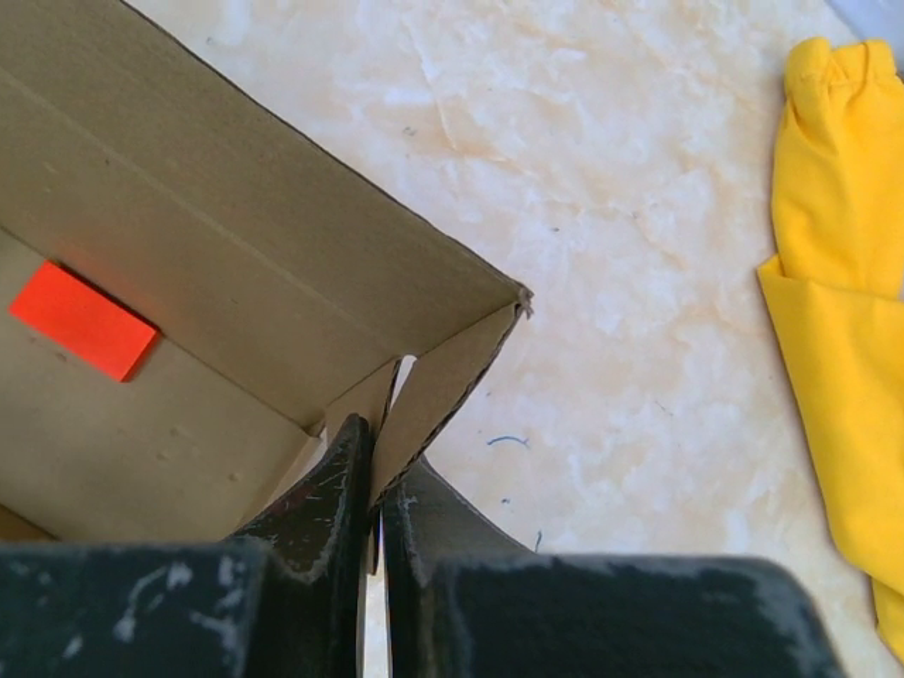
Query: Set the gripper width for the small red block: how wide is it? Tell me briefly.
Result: 1.0 inches, roughly.
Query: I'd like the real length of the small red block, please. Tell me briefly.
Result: Estimated 2.0 inches.
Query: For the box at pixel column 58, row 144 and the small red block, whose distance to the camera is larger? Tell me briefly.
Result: Farther: the small red block
